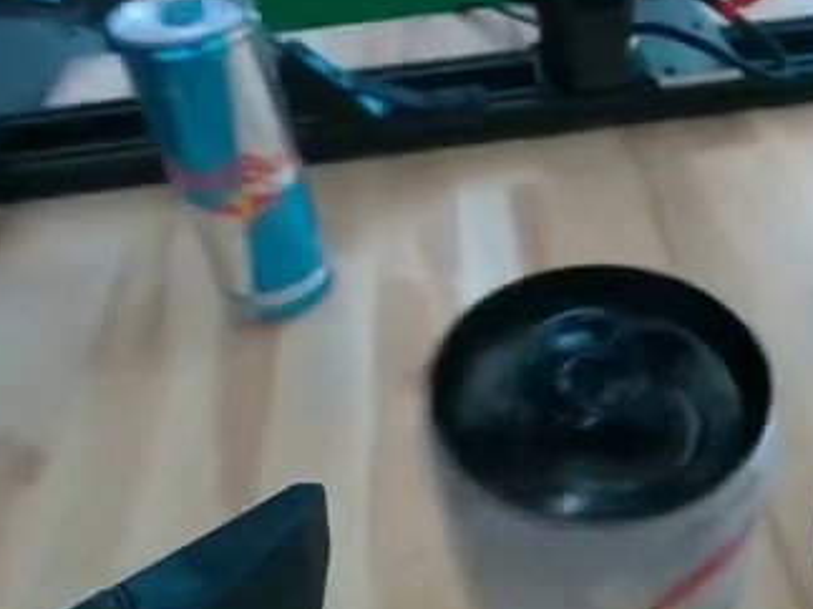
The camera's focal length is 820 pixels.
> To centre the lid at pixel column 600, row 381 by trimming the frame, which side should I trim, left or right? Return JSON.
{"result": "left"}
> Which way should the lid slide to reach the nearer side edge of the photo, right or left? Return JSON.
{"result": "right"}
